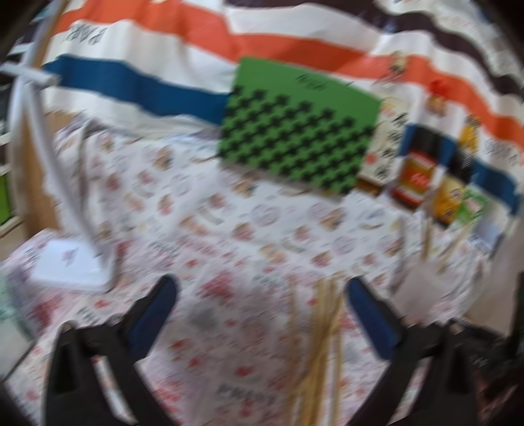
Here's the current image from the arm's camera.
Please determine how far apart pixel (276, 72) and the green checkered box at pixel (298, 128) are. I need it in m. 0.069
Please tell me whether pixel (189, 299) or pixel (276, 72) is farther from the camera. pixel (189, 299)
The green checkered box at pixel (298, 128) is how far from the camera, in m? 0.204
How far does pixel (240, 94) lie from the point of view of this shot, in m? 0.192
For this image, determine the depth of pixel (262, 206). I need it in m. 0.272
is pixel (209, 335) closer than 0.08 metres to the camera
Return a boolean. False
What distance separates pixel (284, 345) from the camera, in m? 0.185
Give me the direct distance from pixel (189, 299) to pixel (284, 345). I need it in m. 0.119
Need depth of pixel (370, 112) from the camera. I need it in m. 0.182
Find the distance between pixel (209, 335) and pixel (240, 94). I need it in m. 0.259
